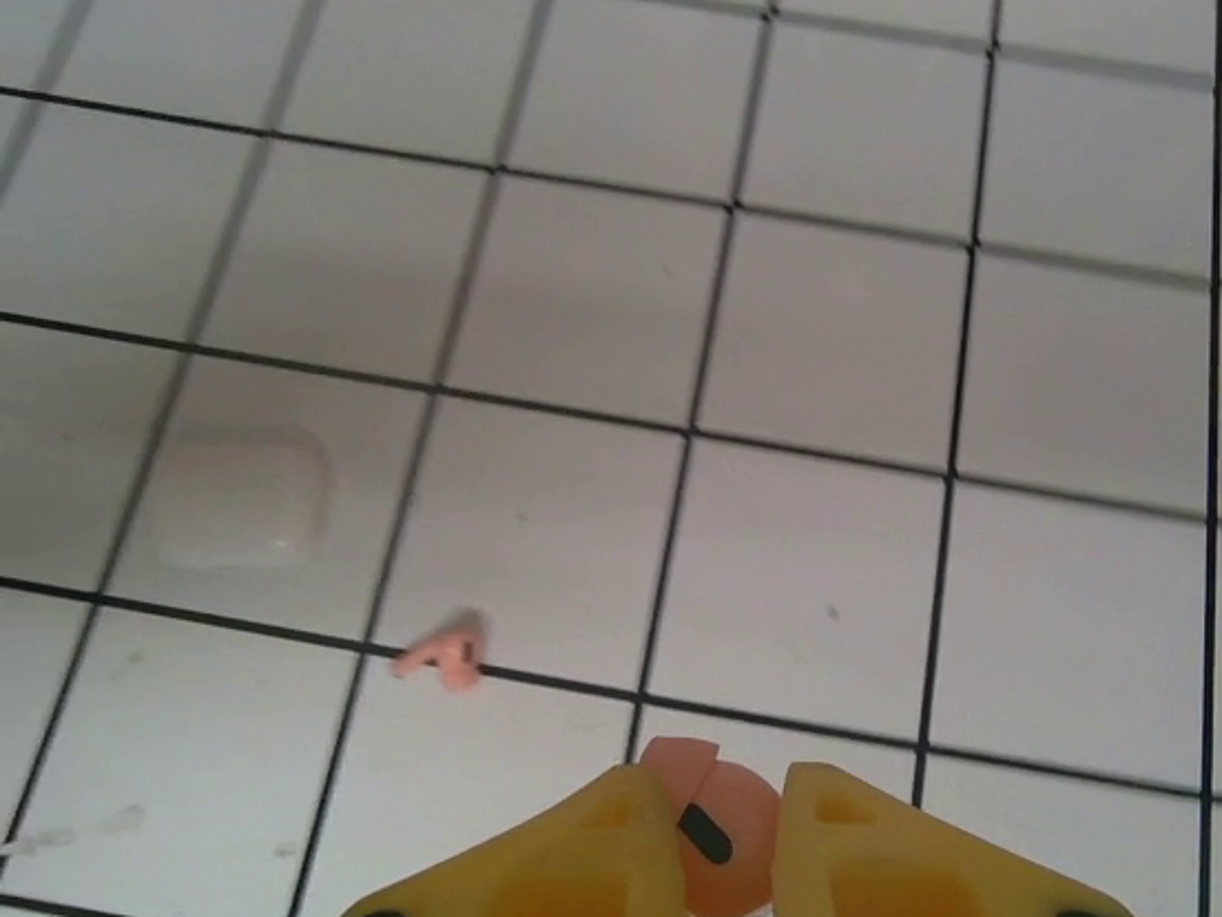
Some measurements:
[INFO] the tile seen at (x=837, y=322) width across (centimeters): 9.5
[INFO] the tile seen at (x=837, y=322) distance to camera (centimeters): 34.6
